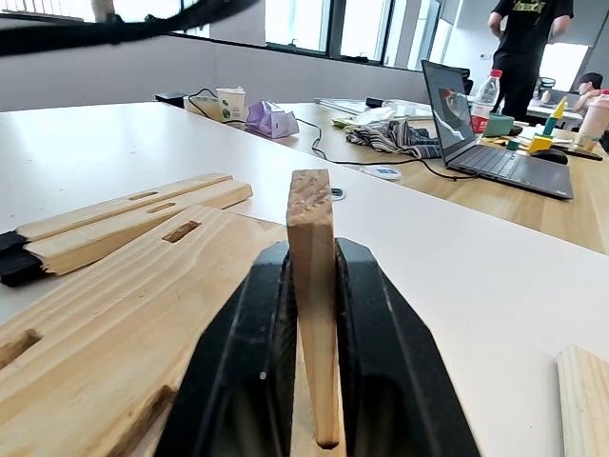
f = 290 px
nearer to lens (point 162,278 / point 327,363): Point 327,363.
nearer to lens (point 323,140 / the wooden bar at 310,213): The wooden bar at 310,213.
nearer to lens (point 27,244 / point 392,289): Point 392,289.
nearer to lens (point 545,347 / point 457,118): Point 545,347.
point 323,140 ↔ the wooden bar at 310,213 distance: 682 mm.
